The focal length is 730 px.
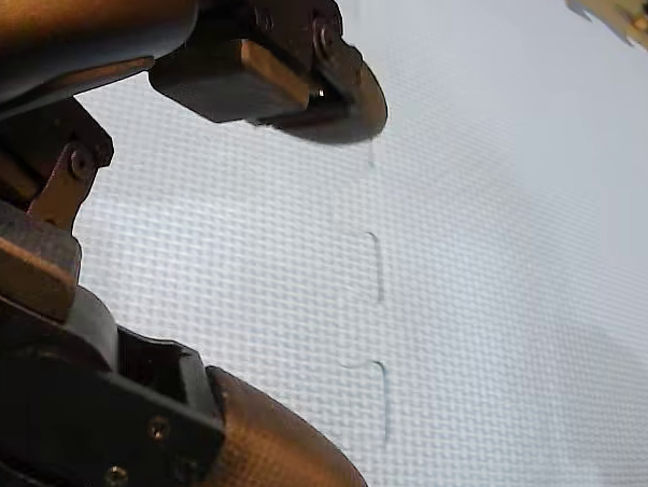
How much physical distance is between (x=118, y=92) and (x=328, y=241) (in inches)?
4.17

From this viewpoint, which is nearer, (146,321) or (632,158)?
(146,321)

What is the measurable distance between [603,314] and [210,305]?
0.690ft

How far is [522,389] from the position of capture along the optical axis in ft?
0.991

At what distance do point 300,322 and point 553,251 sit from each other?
0.157 metres

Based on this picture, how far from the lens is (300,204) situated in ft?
0.985

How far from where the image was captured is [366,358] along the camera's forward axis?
10.82 inches

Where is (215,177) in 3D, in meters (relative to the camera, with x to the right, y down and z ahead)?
(-0.042, -0.026, 0.289)

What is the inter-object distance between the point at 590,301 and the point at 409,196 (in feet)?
0.373

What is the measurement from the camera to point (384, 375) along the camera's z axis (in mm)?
274

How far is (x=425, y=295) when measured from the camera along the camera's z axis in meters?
0.303

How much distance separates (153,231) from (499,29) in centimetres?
30.2

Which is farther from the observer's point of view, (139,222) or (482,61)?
(482,61)

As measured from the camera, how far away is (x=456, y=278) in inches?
12.47

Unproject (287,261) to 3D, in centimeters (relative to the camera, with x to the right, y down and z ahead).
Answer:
(-1.4, 0.7, 28.2)

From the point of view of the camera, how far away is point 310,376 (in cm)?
26.0

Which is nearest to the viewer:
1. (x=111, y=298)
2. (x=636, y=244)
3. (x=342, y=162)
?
(x=111, y=298)

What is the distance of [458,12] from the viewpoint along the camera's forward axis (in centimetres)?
44.5

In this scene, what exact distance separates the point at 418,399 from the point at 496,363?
4.8 cm

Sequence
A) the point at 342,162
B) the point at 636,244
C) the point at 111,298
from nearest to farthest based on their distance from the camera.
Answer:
the point at 111,298
the point at 342,162
the point at 636,244

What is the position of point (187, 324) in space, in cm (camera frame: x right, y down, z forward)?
(-4.6, 2.8, 24.9)

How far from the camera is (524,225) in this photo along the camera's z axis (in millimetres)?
358
